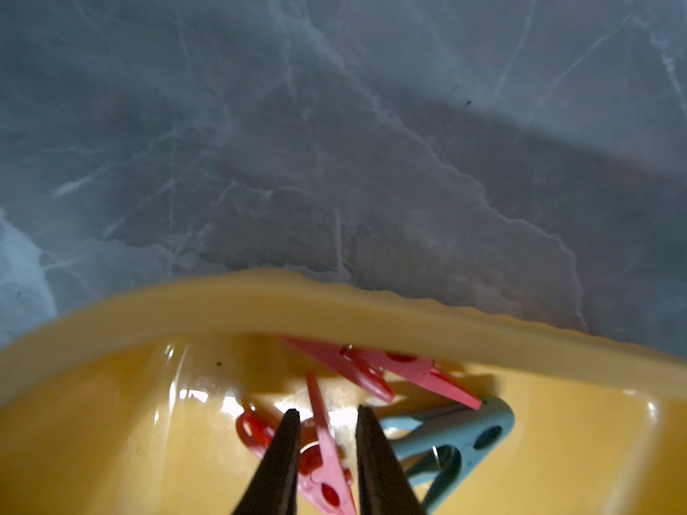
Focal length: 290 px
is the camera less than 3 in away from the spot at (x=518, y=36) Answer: No.
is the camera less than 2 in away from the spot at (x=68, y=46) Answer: No.
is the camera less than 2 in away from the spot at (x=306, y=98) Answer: No.
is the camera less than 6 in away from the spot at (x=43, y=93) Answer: Yes.
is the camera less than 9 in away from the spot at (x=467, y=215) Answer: Yes.
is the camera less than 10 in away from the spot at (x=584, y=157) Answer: Yes.
